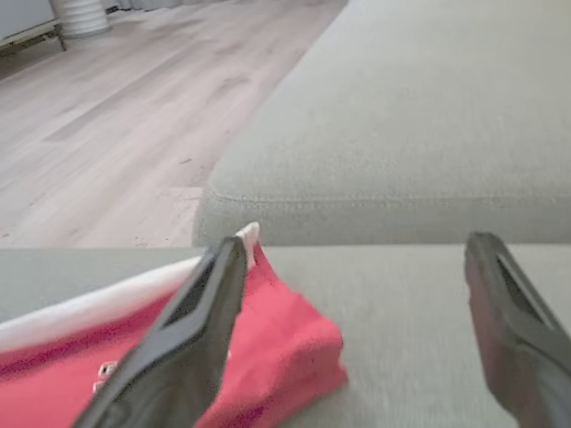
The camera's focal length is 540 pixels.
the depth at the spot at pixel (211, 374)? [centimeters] 8.9 centimeters
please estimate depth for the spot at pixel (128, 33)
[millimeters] 3134 millimeters
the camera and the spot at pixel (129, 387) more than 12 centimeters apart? no
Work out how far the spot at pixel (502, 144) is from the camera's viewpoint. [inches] 19.1 inches
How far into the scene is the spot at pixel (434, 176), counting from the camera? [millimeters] 481 millimeters
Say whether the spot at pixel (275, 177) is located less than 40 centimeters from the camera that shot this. no
